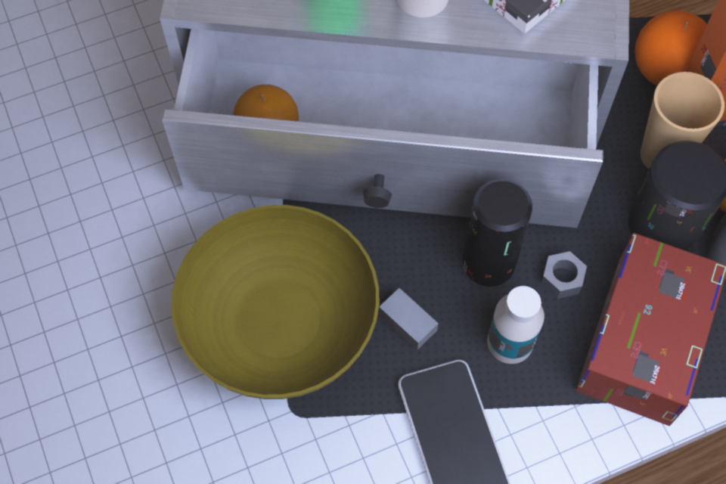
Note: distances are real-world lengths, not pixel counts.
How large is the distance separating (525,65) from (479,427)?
14.88 inches

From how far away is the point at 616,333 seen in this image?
1015 mm

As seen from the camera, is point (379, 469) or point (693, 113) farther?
point (693, 113)

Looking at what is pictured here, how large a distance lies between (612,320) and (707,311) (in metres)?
0.089

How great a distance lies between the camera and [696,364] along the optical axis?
1.002 meters

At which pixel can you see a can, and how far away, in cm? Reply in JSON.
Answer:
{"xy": [496, 231], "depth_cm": 99.1}

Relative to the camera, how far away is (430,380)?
1.058 metres

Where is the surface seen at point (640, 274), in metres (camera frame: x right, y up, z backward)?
(0.259, -0.031, -1.040)

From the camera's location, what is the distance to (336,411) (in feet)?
3.459

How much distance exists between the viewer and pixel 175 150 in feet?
3.498

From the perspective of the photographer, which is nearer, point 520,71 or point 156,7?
point 520,71

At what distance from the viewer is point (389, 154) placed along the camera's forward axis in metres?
1.027

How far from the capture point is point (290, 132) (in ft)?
3.315

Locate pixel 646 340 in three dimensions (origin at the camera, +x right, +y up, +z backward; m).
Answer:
(0.257, -0.090, -1.012)

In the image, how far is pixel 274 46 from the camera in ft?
3.842

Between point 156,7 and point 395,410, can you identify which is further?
point 156,7

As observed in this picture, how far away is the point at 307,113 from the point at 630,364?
42.4cm

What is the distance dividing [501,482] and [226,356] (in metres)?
0.284

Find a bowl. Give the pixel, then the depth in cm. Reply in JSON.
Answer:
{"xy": [275, 302], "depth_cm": 109.7}
